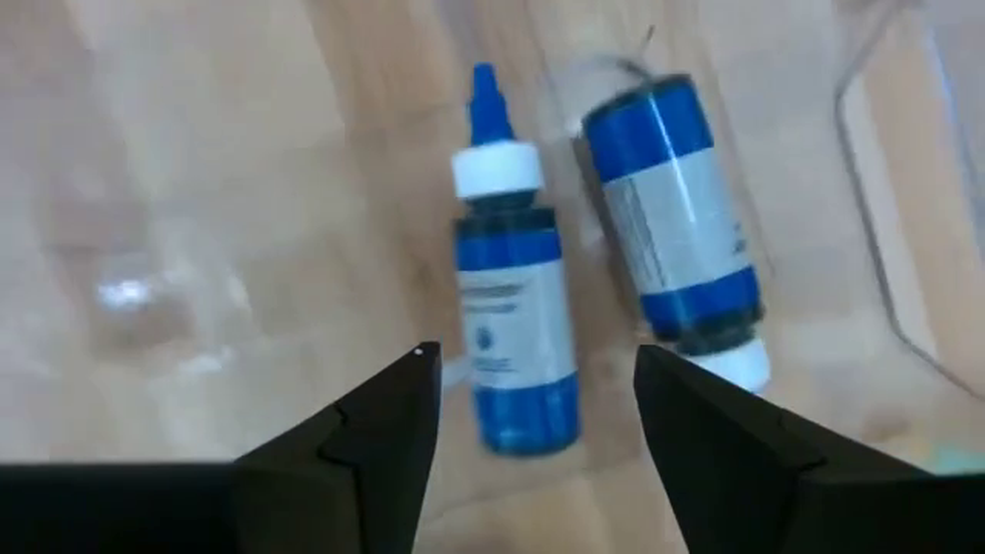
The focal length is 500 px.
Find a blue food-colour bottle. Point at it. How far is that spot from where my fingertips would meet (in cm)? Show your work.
Where the fingertips would meet: pixel (542, 364), depth ~ 10.9 cm
Blue food-colour bottle: pixel (508, 239), depth ~ 15.5 cm
Forward = object depth - fingertip depth = 15.5 - 10.9 = 4.6 cm
Right of the fingertips ~ -0.6 cm
Down from the fingertips ~ -3.1 cm
Distance = sqrt(forward**2 + right**2 + down**2) = sqrt(4.6**2 + (-0.6)**2 + (-3.1)**2) = 5.6 cm
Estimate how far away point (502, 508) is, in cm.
20.2
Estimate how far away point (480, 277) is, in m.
0.157
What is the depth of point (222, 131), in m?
0.198
